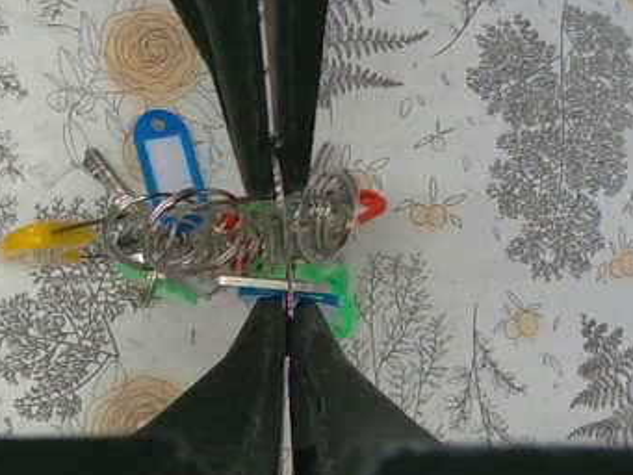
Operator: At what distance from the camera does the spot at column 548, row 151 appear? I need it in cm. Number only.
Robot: 32.8
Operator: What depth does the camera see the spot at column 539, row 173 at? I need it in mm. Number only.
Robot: 325
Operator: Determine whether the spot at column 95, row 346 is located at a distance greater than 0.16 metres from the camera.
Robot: Yes
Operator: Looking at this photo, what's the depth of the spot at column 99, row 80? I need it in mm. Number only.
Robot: 279
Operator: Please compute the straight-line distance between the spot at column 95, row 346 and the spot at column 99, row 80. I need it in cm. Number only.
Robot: 10.2
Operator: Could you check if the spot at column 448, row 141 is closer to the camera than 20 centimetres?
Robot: No
